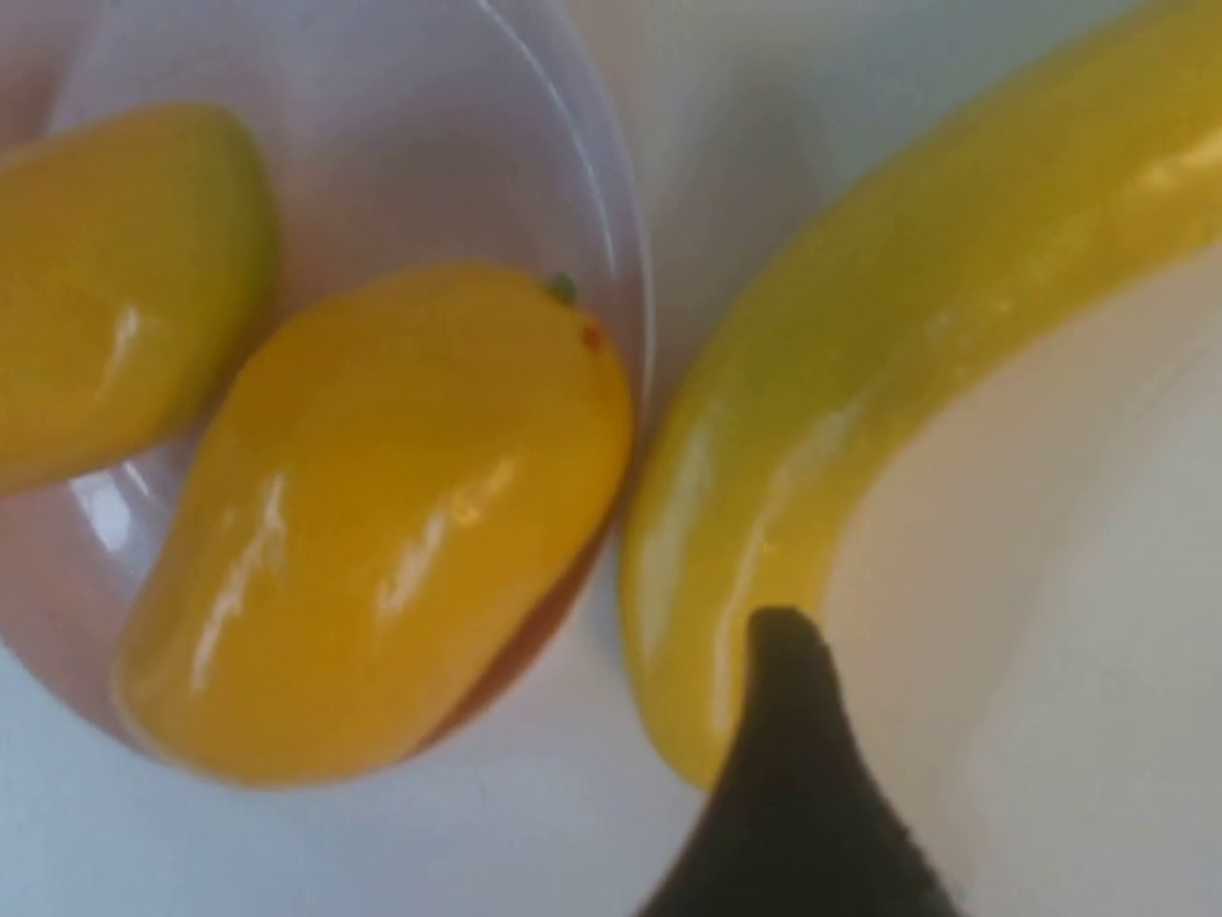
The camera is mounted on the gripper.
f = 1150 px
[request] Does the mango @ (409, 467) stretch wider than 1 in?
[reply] yes
